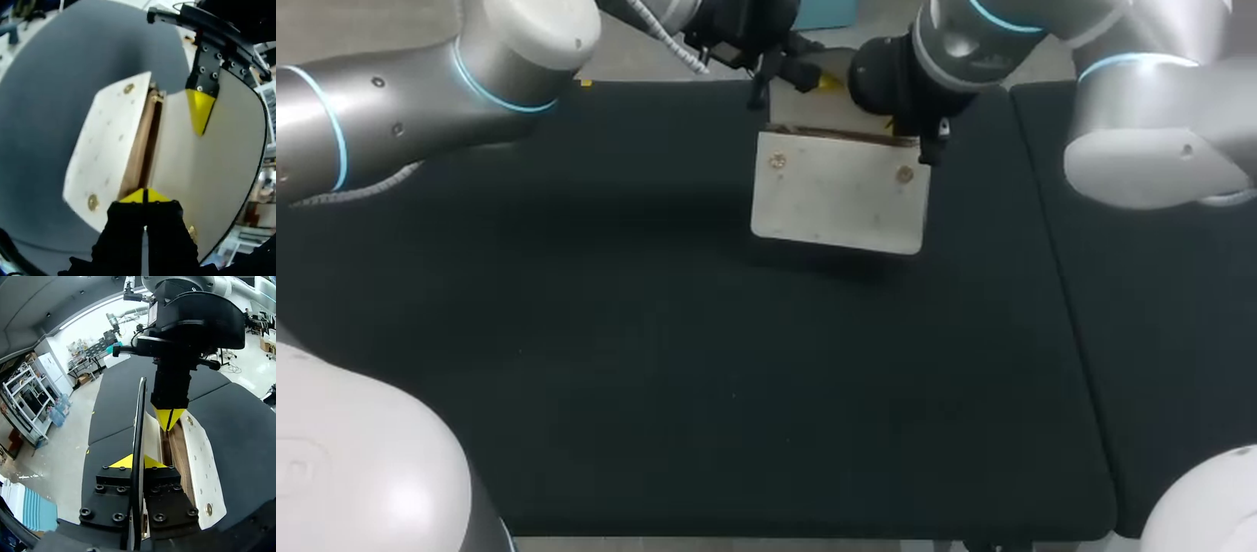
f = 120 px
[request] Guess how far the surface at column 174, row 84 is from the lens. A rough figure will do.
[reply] 0.40 m
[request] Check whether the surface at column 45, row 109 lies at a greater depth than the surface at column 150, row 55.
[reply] no
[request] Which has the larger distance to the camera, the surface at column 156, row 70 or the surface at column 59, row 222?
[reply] the surface at column 156, row 70
